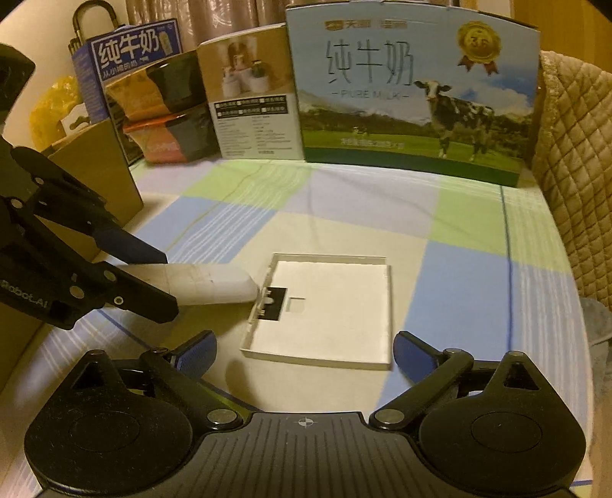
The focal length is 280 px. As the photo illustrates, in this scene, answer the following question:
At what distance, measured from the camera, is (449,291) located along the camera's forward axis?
0.18 metres

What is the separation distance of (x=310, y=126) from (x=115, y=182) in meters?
0.24

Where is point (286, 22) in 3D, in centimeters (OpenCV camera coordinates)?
(-2.0, -25.9, 22.5)

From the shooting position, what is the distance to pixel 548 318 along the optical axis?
0.15 m

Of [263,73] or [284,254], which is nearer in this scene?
[284,254]

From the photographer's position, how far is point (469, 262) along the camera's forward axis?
0.20 metres

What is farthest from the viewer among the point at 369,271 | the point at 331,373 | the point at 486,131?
the point at 486,131

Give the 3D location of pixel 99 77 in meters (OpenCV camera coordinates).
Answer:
(-0.363, -0.329, 0.322)

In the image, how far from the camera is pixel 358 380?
0.15 m

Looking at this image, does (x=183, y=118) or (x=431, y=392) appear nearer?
(x=431, y=392)

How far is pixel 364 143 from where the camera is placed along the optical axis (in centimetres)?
30.5

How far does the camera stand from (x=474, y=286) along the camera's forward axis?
18.5 centimetres

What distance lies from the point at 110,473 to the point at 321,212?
0.838 ft

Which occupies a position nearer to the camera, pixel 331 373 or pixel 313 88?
pixel 331 373

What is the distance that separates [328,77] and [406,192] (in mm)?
151

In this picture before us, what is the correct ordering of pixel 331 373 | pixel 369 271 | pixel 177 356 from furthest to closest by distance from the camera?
pixel 369 271
pixel 331 373
pixel 177 356

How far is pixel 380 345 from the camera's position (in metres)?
0.17

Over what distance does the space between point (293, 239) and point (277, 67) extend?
20.9cm

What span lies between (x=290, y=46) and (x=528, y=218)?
31.3 cm

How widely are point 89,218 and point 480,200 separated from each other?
0.35 metres

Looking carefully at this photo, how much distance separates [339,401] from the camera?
14.3 centimetres

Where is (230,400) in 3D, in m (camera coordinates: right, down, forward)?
(-0.043, 0.079, 0.150)

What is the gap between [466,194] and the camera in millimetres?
267
